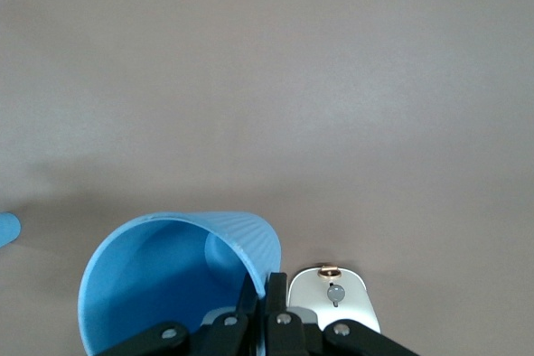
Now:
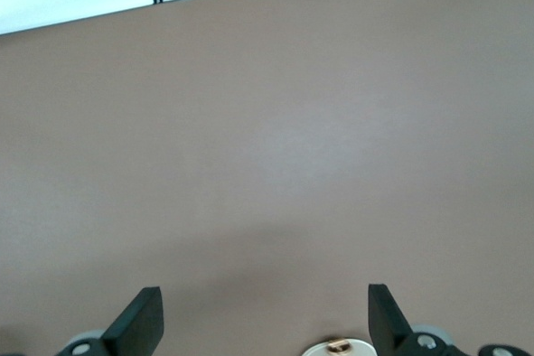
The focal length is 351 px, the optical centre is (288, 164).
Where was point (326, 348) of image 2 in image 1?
[318, 271]
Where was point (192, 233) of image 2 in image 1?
[212, 152]
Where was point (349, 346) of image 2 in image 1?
[338, 272]
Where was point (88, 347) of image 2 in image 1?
on the gripper
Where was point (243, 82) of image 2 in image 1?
[277, 13]
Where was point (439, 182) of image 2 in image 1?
[454, 138]
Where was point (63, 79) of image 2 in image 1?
out of view
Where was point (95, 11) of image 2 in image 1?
out of view
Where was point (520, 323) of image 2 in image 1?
[506, 282]
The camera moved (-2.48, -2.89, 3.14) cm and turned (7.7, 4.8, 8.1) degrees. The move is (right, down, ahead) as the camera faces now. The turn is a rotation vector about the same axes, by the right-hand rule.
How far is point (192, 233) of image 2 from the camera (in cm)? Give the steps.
Same point in image 1: (212, 152)
Lens distortion: small
With the camera's turn undone = (212, 152) rotated by (-7.7, -4.8, -8.1) degrees = (182, 213)
Shift in y = 213 − 233 = -20 px
Pixels from centre = 213 − 164 = 49 px
Depth = (focal length × move down − pixels from centre × move ahead) ÷ shift = (351 × (-2.89) − 49 × 3.14) ÷ (-20) = (-1014.39 − 153.86) ÷ (-20) = -1168.25 ÷ (-20) = 58.4 cm
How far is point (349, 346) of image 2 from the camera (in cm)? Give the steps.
Same point in image 1: (338, 272)
Lens distortion: small
With the camera's turn undone = (338, 272) rotated by (-7.7, -4.8, -8.1) degrees = (329, 318)
Shift in y = 318 − 346 = -28 px
Pixels from centre = 318 − 164 = 154 px
Depth = (focal length × move down − pixels from centre × move ahead) ÷ shift = (351 × (-2.89) − 154 × 3.14) ÷ (-28) = (-1014.39 − 483.56) ÷ (-28) = -1497.95 ÷ (-28) = 53.5 cm
